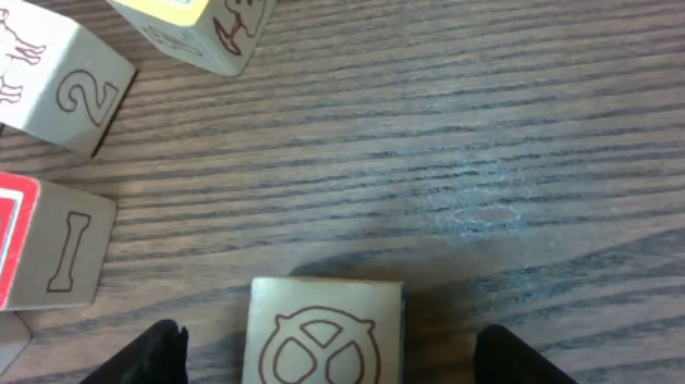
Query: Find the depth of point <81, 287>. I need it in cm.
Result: 12.8 cm
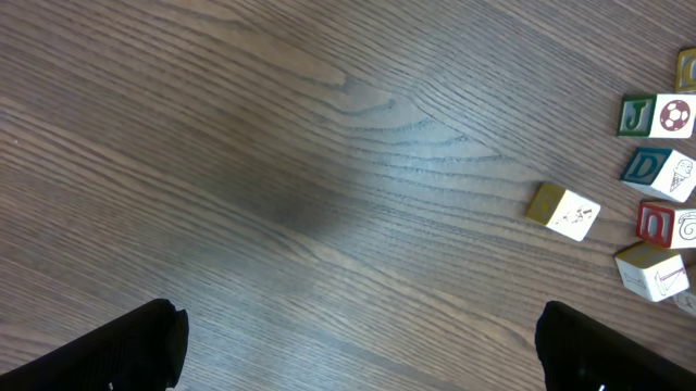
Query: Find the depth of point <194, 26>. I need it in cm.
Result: 24.3 cm
